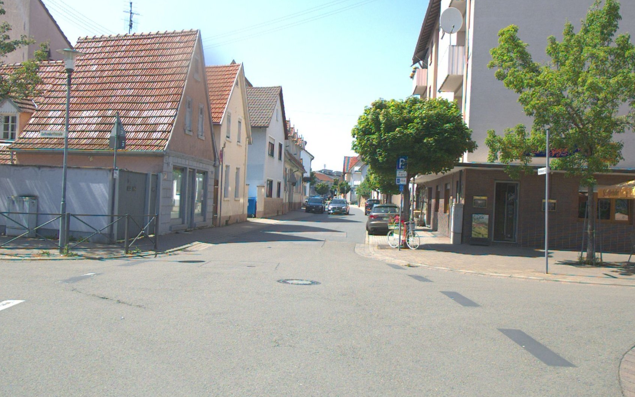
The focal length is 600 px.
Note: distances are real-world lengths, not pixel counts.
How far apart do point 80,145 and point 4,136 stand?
195 inches

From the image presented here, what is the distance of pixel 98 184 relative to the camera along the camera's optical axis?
16.7 m

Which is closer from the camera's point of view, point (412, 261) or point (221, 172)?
point (412, 261)

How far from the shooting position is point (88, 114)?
75.2ft

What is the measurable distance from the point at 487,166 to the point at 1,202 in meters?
16.1

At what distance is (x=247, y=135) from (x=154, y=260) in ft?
66.6

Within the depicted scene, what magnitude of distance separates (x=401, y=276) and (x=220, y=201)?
55.1 feet

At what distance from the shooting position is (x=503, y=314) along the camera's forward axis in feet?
27.2

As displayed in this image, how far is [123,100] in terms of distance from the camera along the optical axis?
2276cm

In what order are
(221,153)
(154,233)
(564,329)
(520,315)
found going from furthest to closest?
(221,153), (154,233), (520,315), (564,329)

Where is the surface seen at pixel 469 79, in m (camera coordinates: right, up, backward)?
(5.84, 4.36, -23.29)

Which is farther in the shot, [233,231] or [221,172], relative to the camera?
[221,172]

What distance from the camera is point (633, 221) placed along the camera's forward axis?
2241cm

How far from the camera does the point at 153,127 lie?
21.4 meters

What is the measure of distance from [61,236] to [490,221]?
1491 centimetres

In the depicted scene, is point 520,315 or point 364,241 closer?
point 520,315

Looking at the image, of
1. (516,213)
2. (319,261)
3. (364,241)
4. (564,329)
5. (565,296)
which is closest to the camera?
(564,329)

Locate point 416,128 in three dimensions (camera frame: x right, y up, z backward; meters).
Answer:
(3.26, 2.19, -19.88)

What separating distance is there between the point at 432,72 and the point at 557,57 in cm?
2042

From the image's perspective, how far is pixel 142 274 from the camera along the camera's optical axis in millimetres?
10910

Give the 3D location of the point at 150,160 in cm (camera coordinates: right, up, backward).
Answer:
(-581, 125, -2092)

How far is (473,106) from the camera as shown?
75.2 ft

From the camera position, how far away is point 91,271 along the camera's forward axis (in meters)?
11.5
